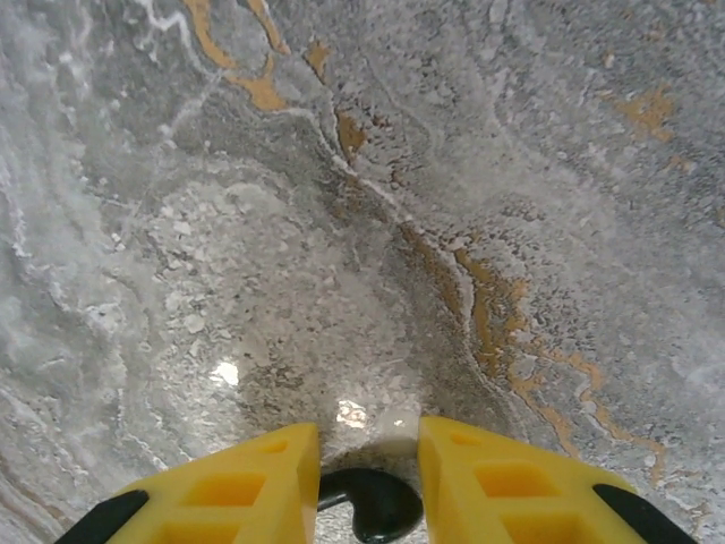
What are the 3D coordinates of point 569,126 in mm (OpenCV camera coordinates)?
(34, -24, 72)

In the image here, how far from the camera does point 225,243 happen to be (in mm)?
80

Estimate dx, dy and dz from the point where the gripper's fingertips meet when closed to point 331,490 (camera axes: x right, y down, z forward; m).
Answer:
(-0.008, 0.012, 0.003)

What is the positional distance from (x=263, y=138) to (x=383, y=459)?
0.230ft

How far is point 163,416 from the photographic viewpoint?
9.4 cm

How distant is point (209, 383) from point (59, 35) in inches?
2.59

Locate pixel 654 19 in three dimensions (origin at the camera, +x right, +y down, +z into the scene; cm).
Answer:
(4.4, -3.8, 6.6)

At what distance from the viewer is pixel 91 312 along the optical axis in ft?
0.281

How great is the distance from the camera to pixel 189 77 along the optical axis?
0.233 ft

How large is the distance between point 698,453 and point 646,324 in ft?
0.115

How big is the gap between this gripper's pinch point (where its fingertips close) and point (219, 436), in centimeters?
3.2

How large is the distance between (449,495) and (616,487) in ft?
0.077

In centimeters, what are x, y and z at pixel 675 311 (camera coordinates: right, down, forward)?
(5.9, 0.7, 8.2)

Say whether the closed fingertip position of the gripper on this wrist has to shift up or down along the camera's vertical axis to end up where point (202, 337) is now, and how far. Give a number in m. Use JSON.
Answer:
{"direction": "up", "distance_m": 0.023}

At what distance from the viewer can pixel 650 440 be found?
0.304 feet

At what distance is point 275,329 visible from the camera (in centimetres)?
8.6

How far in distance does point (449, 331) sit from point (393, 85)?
0.045 metres

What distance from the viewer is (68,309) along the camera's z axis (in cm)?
8.6

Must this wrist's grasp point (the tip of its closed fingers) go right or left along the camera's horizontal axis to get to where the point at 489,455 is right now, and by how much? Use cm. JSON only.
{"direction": "right", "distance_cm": 2.0}

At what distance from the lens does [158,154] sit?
7.5 centimetres

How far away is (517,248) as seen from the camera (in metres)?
0.079
